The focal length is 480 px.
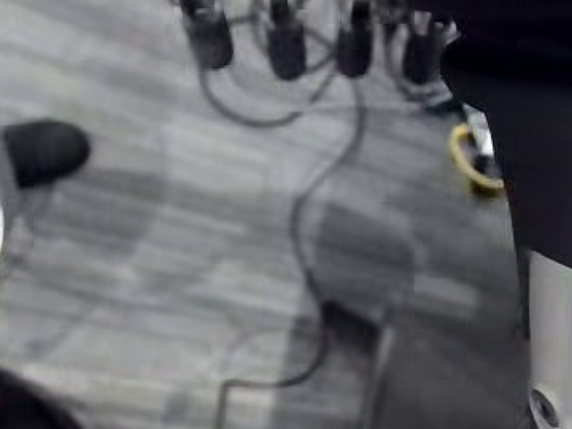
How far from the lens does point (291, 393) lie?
70.2 cm

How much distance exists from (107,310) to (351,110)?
426 millimetres

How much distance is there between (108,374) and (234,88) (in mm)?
396

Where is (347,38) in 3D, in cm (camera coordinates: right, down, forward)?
(2.0, -5.7, 15.0)

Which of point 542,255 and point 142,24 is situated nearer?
point 542,255

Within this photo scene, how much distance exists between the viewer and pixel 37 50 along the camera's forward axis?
1.947ft

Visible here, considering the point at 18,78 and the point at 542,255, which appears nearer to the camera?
the point at 542,255

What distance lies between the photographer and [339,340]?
71.7cm

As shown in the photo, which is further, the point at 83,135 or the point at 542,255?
the point at 83,135

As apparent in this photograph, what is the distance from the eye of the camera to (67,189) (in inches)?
24.15

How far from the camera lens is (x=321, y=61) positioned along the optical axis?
692 mm

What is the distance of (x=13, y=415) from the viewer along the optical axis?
0.605 meters

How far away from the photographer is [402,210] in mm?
736

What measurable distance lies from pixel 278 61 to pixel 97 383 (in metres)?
0.569

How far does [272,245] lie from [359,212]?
0.463 ft

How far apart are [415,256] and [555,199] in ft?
2.286

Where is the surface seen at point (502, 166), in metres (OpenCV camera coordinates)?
(0.038, -0.008, 0.080)

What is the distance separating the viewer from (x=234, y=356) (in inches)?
26.68

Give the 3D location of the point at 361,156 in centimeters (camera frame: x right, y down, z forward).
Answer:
(11.5, -8.7, 71.5)

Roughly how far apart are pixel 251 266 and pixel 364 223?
17.9 cm

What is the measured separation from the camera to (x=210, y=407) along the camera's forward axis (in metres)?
0.673
